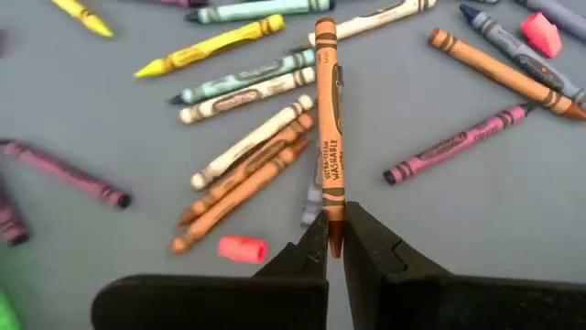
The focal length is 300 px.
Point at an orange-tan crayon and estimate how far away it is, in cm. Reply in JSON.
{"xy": [267, 172], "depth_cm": 15.6}
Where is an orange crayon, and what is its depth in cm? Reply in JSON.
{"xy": [302, 124], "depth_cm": 16.1}
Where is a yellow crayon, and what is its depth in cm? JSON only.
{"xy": [259, 28], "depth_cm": 17.3}
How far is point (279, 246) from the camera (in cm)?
15.4
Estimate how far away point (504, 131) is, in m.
0.159
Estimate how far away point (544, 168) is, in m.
0.154
